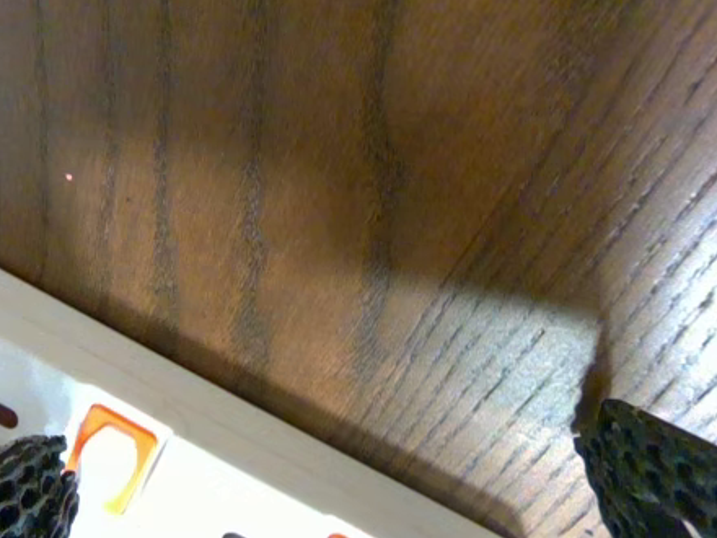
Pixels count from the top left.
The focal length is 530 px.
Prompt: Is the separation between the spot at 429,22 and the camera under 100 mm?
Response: Yes

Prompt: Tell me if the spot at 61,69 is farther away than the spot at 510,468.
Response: No

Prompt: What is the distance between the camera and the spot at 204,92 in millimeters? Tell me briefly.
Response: It's about 86 mm away.

